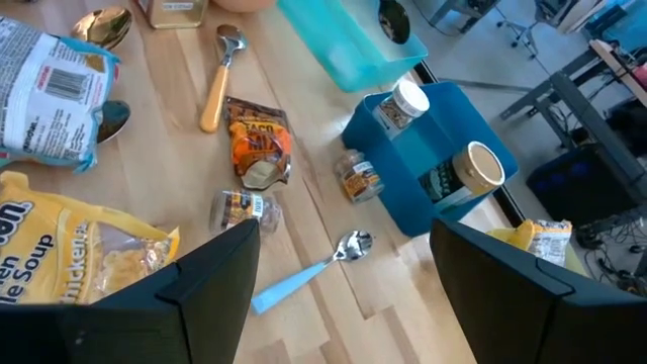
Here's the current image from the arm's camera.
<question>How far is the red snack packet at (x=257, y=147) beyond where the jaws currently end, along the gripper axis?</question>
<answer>0.236 metres</answer>
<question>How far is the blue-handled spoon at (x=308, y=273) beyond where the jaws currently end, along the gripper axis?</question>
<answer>0.169 metres</answer>
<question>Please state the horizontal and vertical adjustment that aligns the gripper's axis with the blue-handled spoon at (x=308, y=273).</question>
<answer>left by 0.025 metres / down by 0.140 metres</answer>
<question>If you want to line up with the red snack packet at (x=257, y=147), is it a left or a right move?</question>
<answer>left</answer>
